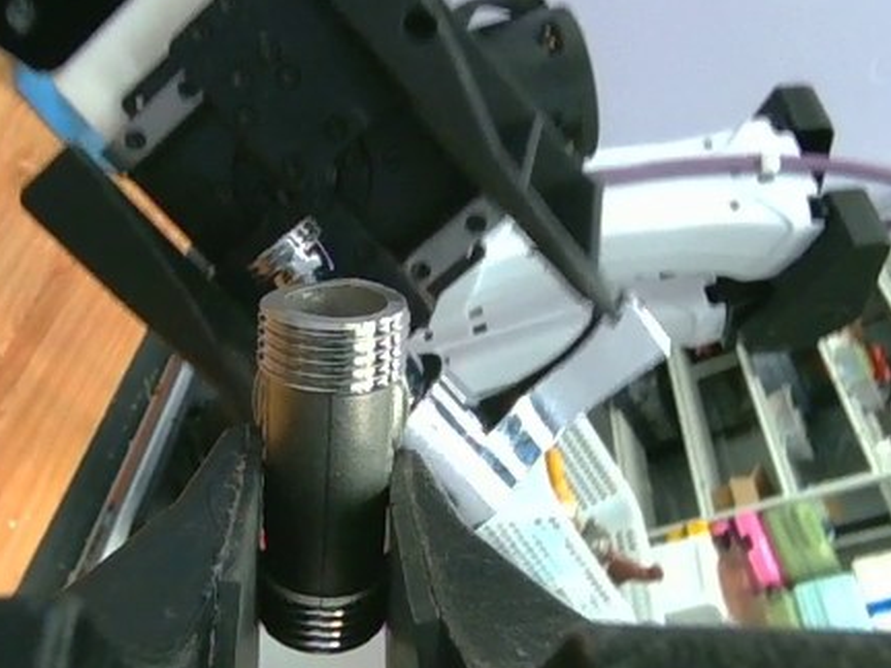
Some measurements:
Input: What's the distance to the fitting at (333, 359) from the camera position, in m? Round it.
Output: 0.11m
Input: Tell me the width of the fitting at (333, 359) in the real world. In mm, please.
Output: 17mm
